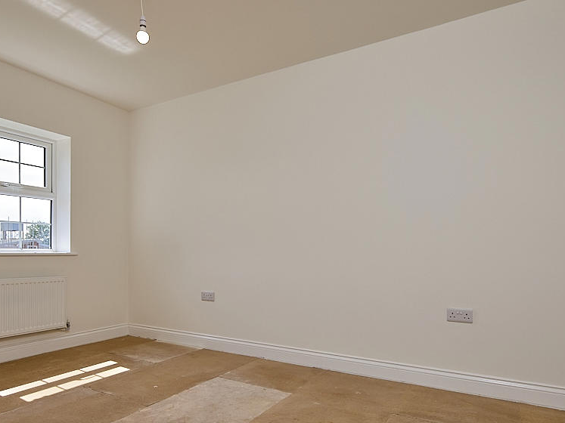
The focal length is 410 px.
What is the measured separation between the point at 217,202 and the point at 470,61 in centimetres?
256

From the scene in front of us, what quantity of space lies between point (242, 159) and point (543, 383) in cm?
298

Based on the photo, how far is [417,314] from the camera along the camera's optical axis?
10.2 feet

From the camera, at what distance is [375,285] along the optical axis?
3301 millimetres

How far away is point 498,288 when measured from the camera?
9.36 ft

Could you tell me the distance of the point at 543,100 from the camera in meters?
2.79

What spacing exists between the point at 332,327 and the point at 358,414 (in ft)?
3.29

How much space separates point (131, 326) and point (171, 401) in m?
2.34

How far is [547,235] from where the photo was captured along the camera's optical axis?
2.73 metres

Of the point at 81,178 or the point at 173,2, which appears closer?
the point at 173,2

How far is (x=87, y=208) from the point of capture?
4451 millimetres

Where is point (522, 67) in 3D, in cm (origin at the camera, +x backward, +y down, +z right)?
(-285, -98, 164)

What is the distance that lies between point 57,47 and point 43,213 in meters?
1.78

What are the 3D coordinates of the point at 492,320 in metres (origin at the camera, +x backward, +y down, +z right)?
(-2.86, 0.75, 1.44)

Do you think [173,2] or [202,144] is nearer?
[173,2]

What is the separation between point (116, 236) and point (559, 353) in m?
4.31

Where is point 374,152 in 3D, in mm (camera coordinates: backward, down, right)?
(-3366, -476, 742)

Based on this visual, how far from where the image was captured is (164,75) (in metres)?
3.97

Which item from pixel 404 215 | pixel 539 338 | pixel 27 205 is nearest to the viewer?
pixel 539 338

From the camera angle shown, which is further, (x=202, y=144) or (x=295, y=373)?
(x=202, y=144)

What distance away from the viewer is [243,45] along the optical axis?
11.2 ft

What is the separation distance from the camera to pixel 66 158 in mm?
4334

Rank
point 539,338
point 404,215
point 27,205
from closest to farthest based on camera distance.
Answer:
point 539,338
point 404,215
point 27,205
